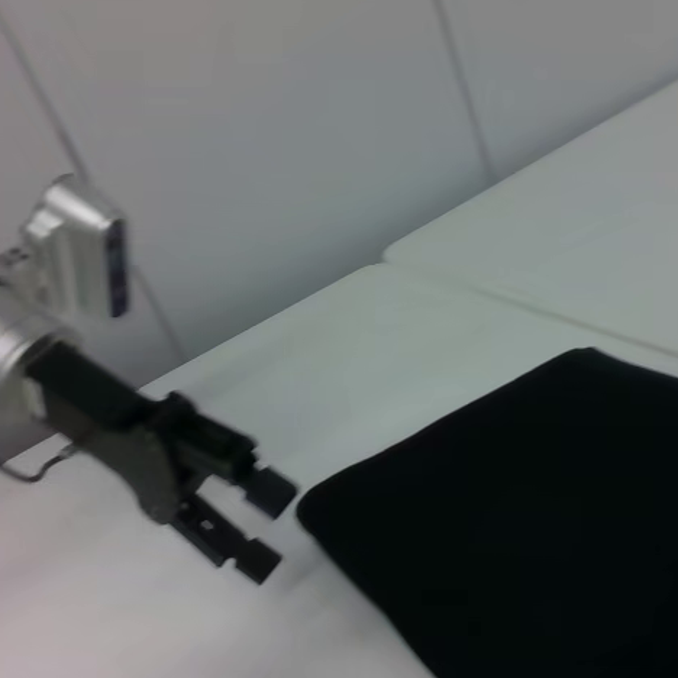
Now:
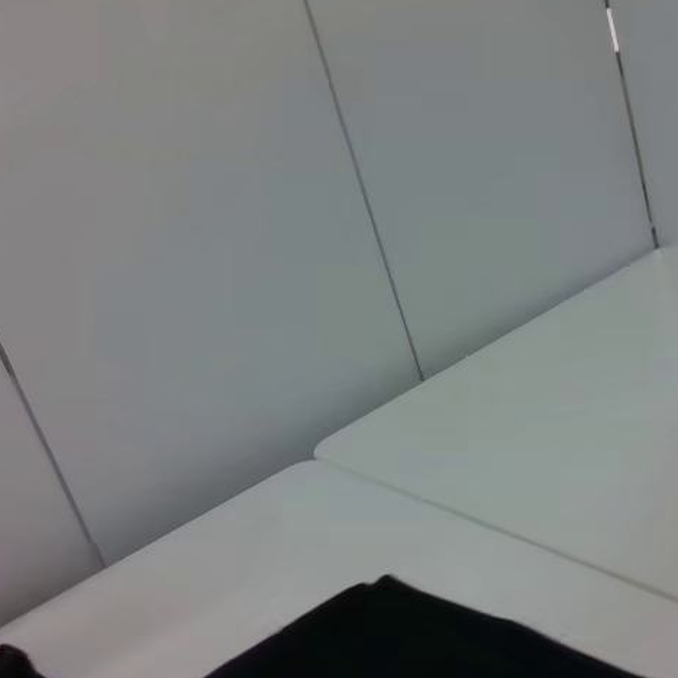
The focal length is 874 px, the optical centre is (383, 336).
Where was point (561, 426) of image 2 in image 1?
[634, 224]
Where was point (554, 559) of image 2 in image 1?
[622, 347]
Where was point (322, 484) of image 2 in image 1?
[391, 285]
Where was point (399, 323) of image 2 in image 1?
[467, 125]
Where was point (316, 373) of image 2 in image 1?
[383, 177]
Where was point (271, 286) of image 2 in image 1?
[336, 84]
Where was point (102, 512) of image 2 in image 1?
[181, 311]
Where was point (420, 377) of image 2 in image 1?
[489, 182]
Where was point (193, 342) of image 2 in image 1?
[260, 144]
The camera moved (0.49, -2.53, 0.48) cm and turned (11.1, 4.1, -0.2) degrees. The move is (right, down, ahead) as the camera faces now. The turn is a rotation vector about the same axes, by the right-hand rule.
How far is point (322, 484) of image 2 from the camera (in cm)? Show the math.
Same point in image 1: (391, 285)
Lens distortion: small
With the camera's turn undone = (391, 285) rotated by (-11.1, -4.1, 0.2) degrees = (328, 455)
Shift in y = 455 - 484 = -29 px
Pixels from centre = 455 - 336 = 119 px
Depth = (focal length * move down - pixels from centre * move ahead) / shift = (874 * (-2.53) - 119 * 0.48) / (-29) = (-2211.22 - 57.12) / (-29) = -2268.34 / (-29) = 78.2 cm
